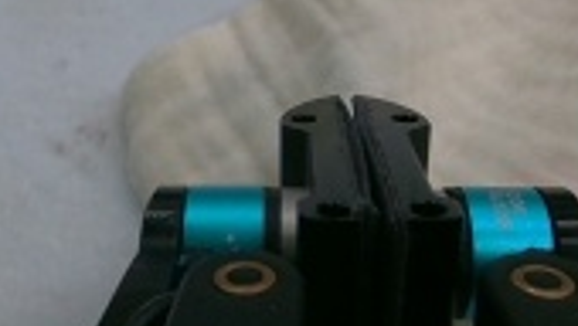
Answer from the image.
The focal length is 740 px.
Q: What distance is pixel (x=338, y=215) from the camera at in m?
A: 0.081 m
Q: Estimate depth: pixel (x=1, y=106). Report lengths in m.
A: 0.140 m
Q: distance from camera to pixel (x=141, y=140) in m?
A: 0.127 m
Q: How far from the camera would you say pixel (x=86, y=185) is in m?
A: 0.132 m
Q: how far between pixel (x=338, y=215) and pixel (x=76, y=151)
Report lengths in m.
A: 0.071 m
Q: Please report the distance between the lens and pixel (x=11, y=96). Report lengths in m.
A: 0.141 m
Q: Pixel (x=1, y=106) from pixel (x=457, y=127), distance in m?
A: 0.085 m
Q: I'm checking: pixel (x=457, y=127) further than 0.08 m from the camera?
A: yes
